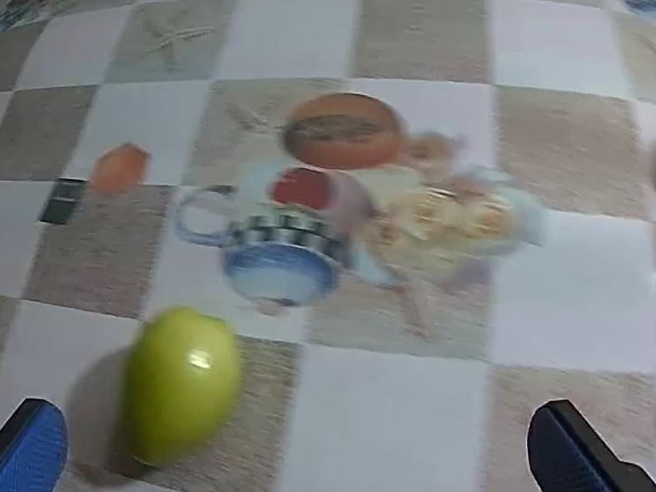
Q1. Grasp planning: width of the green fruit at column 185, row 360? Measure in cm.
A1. It's about 3.5 centimeters across.

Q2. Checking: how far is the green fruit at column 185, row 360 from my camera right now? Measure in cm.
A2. The depth is 16.5 centimeters.

